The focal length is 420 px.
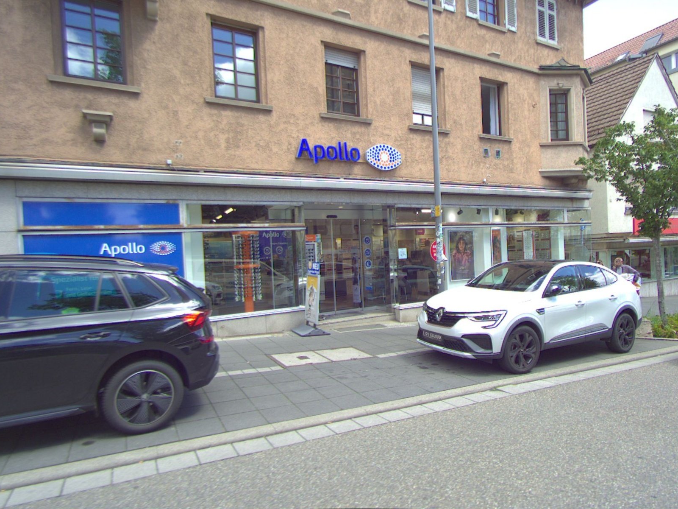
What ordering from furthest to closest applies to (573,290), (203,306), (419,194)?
(419,194) > (573,290) > (203,306)

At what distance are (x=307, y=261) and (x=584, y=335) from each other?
17.8ft

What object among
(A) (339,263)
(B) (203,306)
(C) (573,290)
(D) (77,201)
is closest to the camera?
(B) (203,306)

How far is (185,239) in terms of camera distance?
27.2ft

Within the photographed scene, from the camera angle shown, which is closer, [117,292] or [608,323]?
[117,292]

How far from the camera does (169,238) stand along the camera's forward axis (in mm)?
8023

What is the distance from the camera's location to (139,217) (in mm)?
7776

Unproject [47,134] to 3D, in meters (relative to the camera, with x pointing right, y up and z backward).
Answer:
(-4.77, 1.89, -7.19)

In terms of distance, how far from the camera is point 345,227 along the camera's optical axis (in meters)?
16.0

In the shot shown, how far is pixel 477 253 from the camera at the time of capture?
12.1m

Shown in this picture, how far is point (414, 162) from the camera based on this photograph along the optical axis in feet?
34.8

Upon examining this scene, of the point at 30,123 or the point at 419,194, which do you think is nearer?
the point at 30,123

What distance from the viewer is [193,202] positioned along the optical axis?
28.7 feet

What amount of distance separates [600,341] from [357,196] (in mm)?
5798

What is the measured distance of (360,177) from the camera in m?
9.68

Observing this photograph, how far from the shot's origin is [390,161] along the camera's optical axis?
10153 mm

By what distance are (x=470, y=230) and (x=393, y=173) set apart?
3.33 metres

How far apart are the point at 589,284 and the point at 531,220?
640 cm

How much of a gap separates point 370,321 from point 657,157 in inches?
287

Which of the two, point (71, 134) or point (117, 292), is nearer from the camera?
point (117, 292)

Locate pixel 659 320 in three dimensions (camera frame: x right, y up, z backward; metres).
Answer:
(7.40, -1.46, -9.17)

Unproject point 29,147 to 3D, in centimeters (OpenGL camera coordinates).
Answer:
(-500, 167, -711)

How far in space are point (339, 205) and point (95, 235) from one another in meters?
5.44
